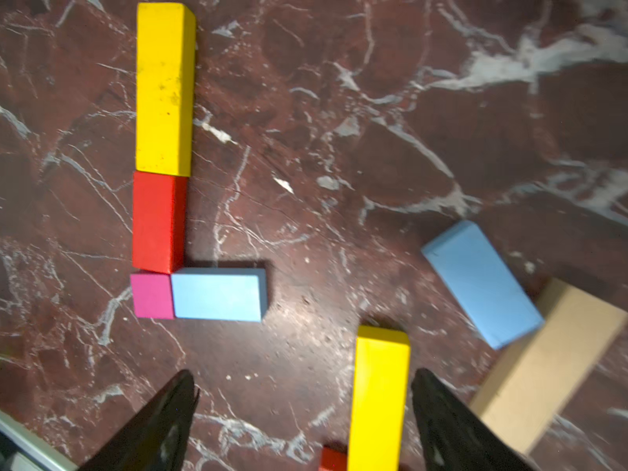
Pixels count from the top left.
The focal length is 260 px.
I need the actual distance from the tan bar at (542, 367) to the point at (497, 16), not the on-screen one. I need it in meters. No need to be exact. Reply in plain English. distance from the tan bar at (542, 367) to the point at (497, 16) is roughly 0.17 m
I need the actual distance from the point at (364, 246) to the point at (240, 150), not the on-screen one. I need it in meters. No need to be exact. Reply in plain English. distance from the point at (364, 246) to the point at (240, 150) is roughly 0.10 m
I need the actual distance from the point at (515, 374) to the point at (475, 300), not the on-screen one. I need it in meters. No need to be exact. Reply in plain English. distance from the point at (515, 374) to the point at (475, 300) is roughly 0.05 m
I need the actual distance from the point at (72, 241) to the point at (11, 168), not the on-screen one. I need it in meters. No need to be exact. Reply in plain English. distance from the point at (72, 241) to the point at (11, 168) is roughly 0.07 m
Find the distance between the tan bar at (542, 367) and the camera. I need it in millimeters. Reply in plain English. Along the camera's viewing axis, the tan bar at (542, 367) is 148 mm out.
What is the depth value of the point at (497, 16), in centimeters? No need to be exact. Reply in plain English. Measured from the camera, the point at (497, 16) is 14 cm away.
